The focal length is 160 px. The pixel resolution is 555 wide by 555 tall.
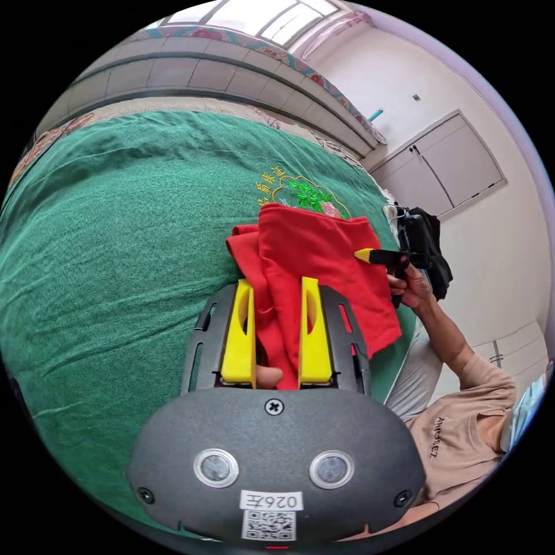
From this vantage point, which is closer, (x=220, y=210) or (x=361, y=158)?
(x=220, y=210)

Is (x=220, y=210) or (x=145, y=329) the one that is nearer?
(x=145, y=329)

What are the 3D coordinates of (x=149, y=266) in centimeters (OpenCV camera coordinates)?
(-16.9, -2.3, 17.1)

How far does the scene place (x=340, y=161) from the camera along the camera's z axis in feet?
2.248

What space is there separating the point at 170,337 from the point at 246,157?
1.382 ft

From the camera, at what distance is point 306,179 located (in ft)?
1.454

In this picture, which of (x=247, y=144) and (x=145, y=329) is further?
(x=247, y=144)

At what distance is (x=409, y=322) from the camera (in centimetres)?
54.1

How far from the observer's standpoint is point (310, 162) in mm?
493

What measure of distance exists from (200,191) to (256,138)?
0.300 m

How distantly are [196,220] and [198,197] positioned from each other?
53mm

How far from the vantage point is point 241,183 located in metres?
0.300

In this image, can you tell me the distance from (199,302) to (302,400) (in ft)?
0.610

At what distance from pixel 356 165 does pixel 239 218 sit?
1.237 m

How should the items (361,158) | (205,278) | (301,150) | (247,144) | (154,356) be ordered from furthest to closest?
(361,158)
(301,150)
(247,144)
(205,278)
(154,356)

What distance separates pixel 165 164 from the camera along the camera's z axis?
22.4 cm

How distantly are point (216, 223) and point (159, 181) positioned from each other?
0.145 metres

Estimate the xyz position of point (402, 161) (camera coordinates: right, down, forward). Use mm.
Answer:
(2016, -2006, 1729)

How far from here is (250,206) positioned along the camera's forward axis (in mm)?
290

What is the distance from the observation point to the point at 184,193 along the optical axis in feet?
0.737

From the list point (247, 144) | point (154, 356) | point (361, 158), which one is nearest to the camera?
point (154, 356)

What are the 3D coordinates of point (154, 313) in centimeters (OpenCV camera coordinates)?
(-15.2, 3.5, 16.3)

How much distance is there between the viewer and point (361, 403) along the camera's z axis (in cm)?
4.6
